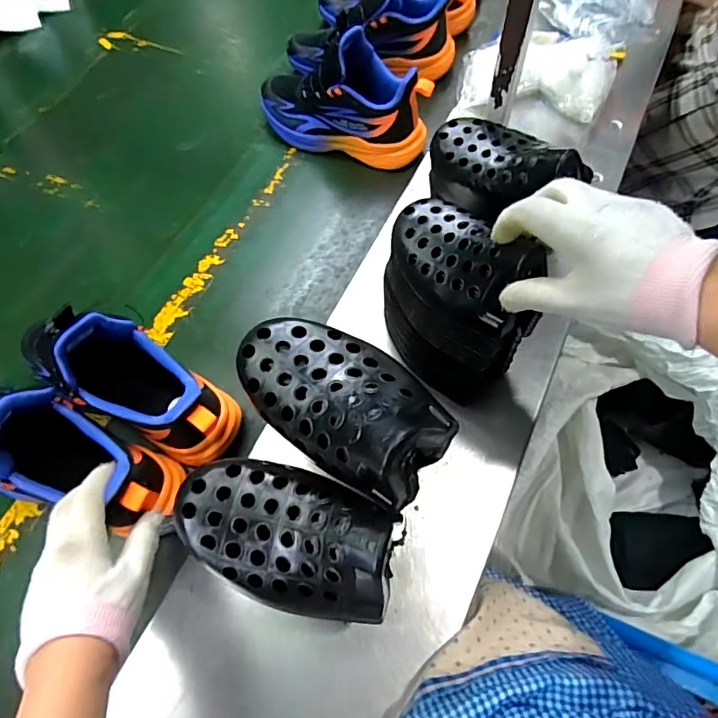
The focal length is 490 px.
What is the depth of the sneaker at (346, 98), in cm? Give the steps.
Edge pixels: (260, 91), (432, 91)
Real span across the view ~ 22.4 cm
Span in the image = 432 - 260 = 172 px
Depth = focal length * real span / span in the image = 490 * 22.4 / 172 = 63.8 cm
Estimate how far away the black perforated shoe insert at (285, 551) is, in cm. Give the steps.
Edge pixels: (174, 511), (389, 564)
Real span across the view ~ 13.7 cm
Span in the image = sqrt((389 - 174)**2 + (564 - 511)**2) = 221 px
Depth = focal length * real span / span in the image = 490 * 13.7 / 221 = 30.4 cm
